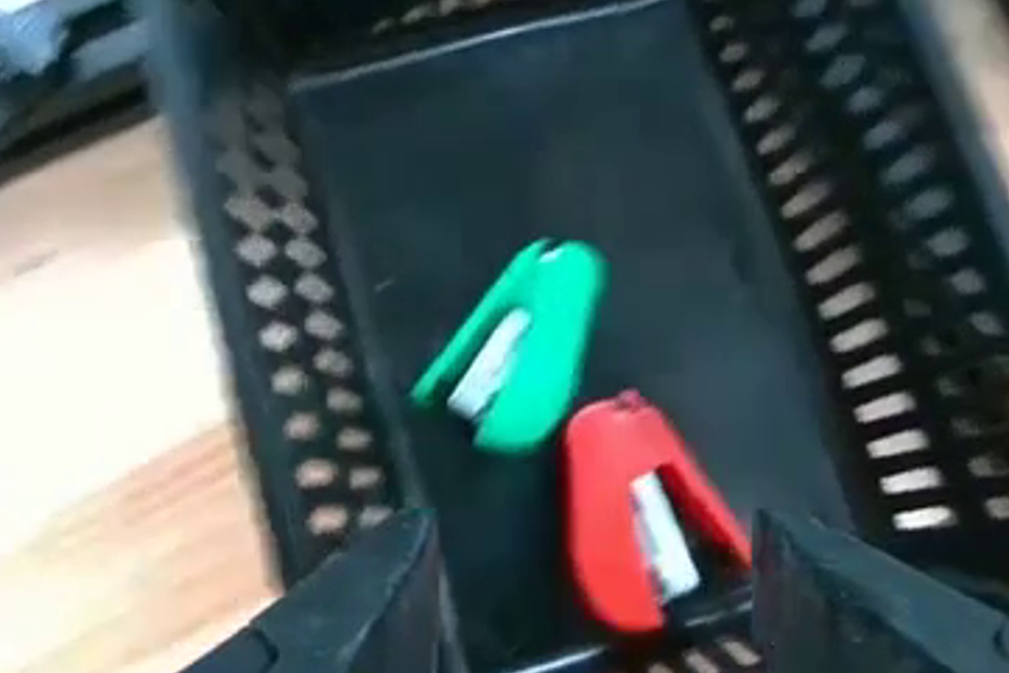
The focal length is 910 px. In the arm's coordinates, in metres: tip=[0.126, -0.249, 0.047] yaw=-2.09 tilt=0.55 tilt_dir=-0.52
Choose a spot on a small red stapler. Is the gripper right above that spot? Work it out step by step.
Small red stapler: pixel (633, 467)
Spot straight below the gripper: (577, 549)
Error right in the image ≈ 0.010 m
Error up in the image ≈ 0.014 m
Image right, in the arm's axes = (cos(yaw), sin(yaw)) = (cos(-2.09), sin(-2.09)) = (-0.496, -0.868)
Image up, in the arm's axes = (-sin(yaw), cos(yaw)) = (0.868, -0.496)
Move = error right · image right + error up · image up = 0.010 · (-0.496, -0.868) + 0.014 · (0.868, -0.496) = (0.007, -0.016) m
Target = tip + move = (0.126, -0.249) + (0.007, -0.016) = (0.133, -0.265) m
Distance to move = √(0.007² + (-0.016)²) = 0.017 m
Lined up (within 0.02 m)? 0.017 < 0.02, so yes
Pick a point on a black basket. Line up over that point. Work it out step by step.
Black basket: pixel (490, 65)
Spot straight below the gripper: (577, 549)
Error right in the image ≈ -0.015 m
Error up in the image ≈ 0.097 m
Image right, in the arm's axes = (cos(yaw), sin(yaw)) = (cos(-2.09), sin(-2.09)) = (-0.496, -0.868)
Image up, in the arm's axes = (-sin(yaw), cos(yaw)) = (0.868, -0.496)
Move = error right · image right + error up · image up = -0.015 · (-0.496, -0.868) + 0.097 · (0.868, -0.496) = (0.092, -0.035) m
Target = tip + move = (0.126, -0.249) + (0.092, -0.035) = (0.218, -0.284) m
Distance to move = √(0.092² + (-0.035)²) = 0.098 m
Lined up already (within 0.02 m)? 0.098 ≥ 0.02, so no
